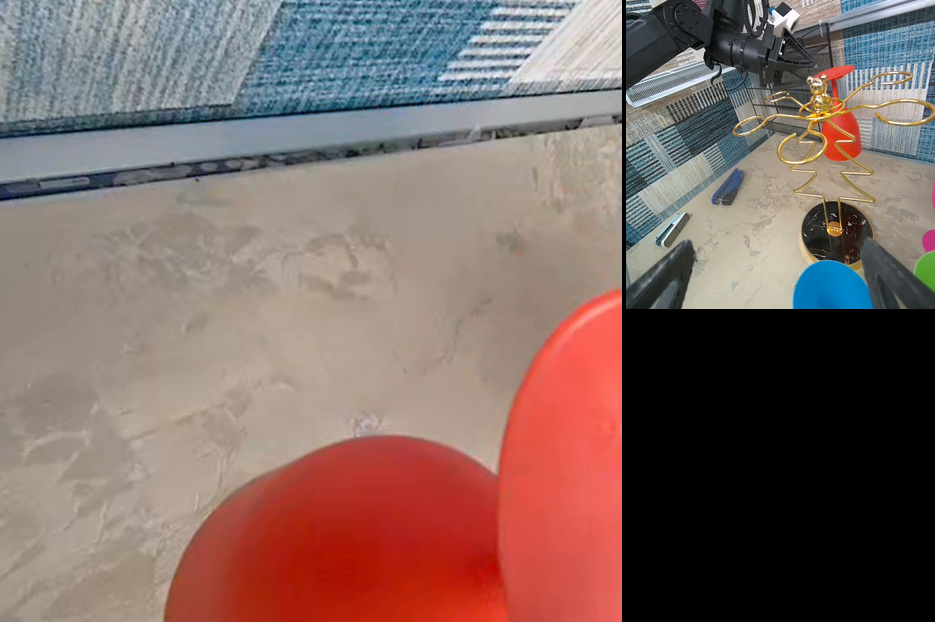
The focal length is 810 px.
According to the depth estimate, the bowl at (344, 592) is 0.18 m from the camera.
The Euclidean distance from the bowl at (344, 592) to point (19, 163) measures 0.33 m.
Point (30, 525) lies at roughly 0.39 m from the camera.
